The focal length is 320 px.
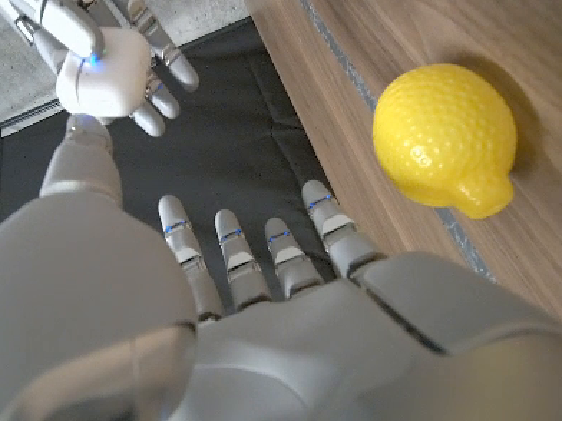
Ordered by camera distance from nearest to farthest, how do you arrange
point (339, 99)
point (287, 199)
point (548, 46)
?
point (548, 46)
point (339, 99)
point (287, 199)

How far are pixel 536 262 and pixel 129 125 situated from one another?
0.787 metres

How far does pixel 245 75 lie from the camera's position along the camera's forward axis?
0.765 metres

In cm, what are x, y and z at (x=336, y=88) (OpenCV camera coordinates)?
(6.0, -13.2, 40.5)

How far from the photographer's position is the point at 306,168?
62.4 centimetres

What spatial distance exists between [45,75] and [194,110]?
18.18 inches

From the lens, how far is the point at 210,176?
0.651m

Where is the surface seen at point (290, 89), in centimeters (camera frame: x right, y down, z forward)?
(1.1, -21.5, 64.7)

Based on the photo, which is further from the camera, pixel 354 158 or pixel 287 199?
pixel 287 199

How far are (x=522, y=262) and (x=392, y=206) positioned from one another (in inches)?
6.25

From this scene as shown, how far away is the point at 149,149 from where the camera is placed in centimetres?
70.7

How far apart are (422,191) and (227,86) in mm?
662

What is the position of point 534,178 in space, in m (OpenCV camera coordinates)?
(0.119, -0.013, 0.182)

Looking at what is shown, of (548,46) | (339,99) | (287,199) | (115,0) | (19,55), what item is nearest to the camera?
(548,46)

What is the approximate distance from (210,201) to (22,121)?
0.680 m

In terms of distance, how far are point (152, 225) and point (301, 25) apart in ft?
1.388

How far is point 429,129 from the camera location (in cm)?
16.9

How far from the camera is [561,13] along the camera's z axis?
0.147m

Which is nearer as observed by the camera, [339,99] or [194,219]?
[339,99]

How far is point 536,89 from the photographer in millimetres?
165

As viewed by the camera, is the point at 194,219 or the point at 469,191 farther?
the point at 194,219

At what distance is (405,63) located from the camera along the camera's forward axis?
0.836ft

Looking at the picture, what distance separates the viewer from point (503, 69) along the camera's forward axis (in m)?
0.178
